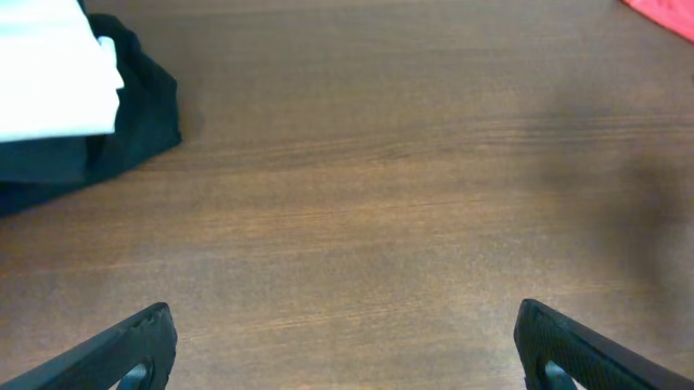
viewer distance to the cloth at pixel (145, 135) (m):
0.376
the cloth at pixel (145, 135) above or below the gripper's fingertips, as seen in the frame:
above
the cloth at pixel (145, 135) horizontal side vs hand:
left
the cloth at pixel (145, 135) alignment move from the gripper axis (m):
0.218 left, 0.035 down
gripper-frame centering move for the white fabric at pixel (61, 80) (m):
0.272 left, 0.025 up
